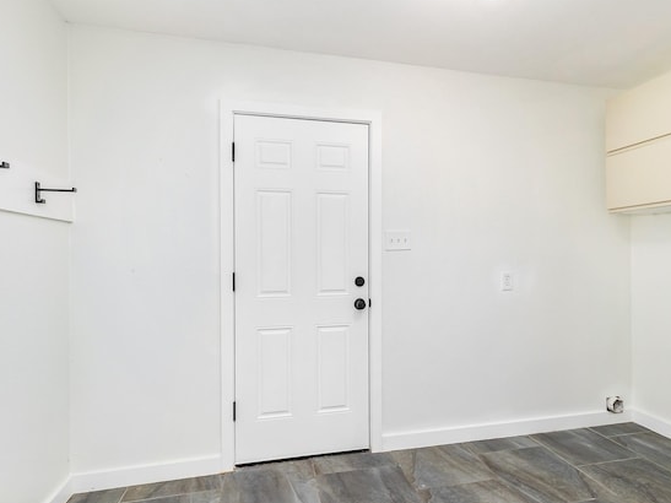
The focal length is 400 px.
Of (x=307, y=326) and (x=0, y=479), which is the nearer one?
(x=0, y=479)

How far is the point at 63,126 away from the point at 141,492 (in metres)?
1.95

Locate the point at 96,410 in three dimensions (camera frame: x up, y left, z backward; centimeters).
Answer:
(-85, 128, -216)

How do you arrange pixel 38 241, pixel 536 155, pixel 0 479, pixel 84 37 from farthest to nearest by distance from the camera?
1. pixel 536 155
2. pixel 84 37
3. pixel 38 241
4. pixel 0 479

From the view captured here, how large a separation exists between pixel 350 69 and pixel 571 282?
213 centimetres

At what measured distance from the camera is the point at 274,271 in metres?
2.39

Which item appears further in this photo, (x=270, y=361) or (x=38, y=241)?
(x=270, y=361)

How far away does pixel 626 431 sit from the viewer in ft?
9.07

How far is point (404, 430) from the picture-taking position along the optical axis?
256 centimetres

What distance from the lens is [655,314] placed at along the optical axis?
2781mm

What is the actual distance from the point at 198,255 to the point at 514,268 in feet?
6.83

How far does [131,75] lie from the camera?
7.25 ft

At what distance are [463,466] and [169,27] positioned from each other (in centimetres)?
298

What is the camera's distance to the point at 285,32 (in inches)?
86.6

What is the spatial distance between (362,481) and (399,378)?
0.64m

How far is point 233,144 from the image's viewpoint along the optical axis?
2326 millimetres

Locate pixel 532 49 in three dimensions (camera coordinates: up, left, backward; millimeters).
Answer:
(1203, -1178, -2359)

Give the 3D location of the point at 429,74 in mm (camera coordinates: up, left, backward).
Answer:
(1163, -621, -2609)

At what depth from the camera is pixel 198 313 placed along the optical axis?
228 centimetres

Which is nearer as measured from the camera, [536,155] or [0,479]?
[0,479]

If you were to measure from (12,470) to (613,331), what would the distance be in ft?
11.8

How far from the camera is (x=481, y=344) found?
8.83 ft

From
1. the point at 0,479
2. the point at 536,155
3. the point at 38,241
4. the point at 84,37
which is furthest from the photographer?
the point at 536,155
